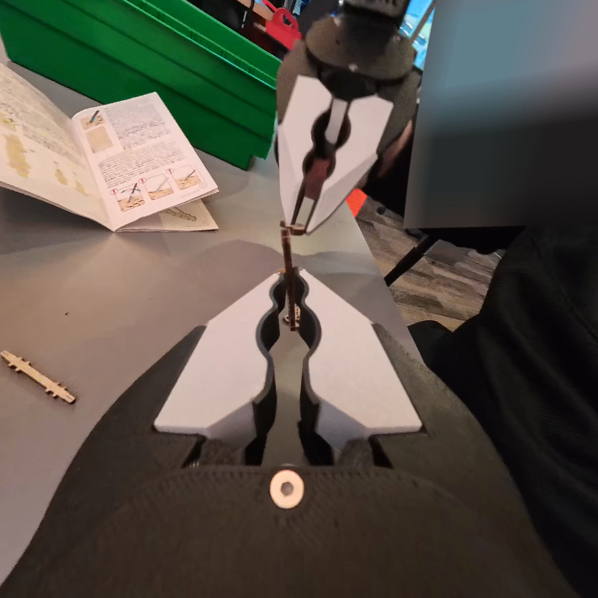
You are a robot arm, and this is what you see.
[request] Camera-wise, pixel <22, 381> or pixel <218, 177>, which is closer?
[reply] Pixel <22, 381>
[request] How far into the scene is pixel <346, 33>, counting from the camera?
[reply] 183 millimeters
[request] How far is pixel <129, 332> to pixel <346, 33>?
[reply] 239 millimeters
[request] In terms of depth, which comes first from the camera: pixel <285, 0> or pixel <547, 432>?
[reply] Pixel <547, 432>
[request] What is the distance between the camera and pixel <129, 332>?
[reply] 164 millimeters
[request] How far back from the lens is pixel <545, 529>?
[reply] 189 millimeters
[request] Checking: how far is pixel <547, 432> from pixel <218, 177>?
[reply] 385 millimeters
